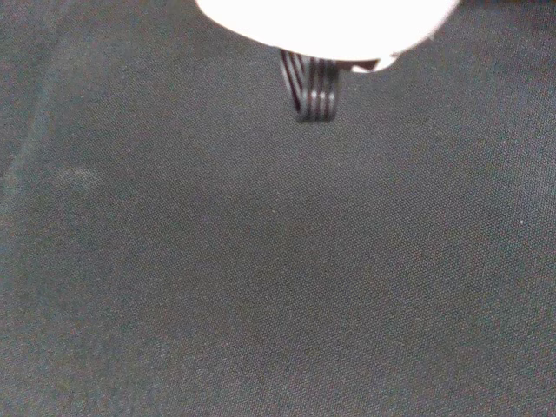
1. depth of the point at x=452, y=59
A) 101 millimeters B) 199 millimeters
B
2. At what distance from the camera does the point at x=227, y=244 appear?
A) 102 millimeters B) 54 millimeters C) 194 millimeters
C
3. From the camera, how far is the point at x=203, y=276?
A) 119 millimeters B) 192 millimeters C) 497 millimeters D) 309 millimeters
B
4. Tell me how far it is between the point at x=227, y=244 and the point at x=216, y=251.
5 millimeters
5. depth of the point at x=524, y=212
A) 85 millimeters B) 183 millimeters
B
6. How far does the camera sit from the point at x=216, y=251?
A) 193 millimeters B) 856 millimeters C) 407 millimeters
A
